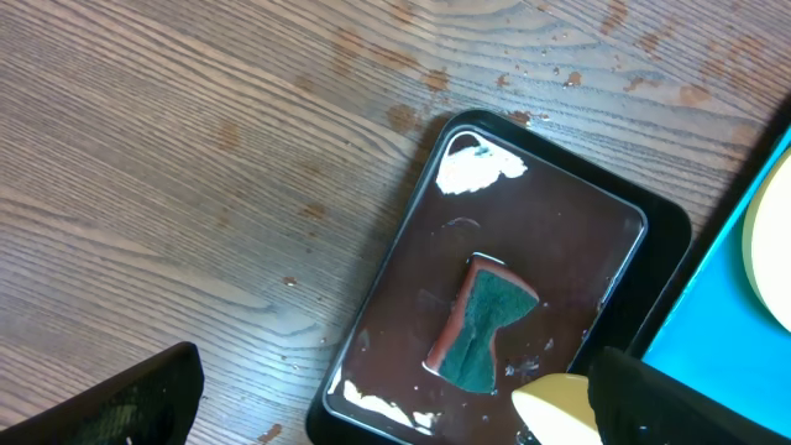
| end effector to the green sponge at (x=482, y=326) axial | 16.1 centimeters |
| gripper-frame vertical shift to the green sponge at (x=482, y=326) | 12.6 centimeters down |
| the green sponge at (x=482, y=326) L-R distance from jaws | 6.3 centimeters right |
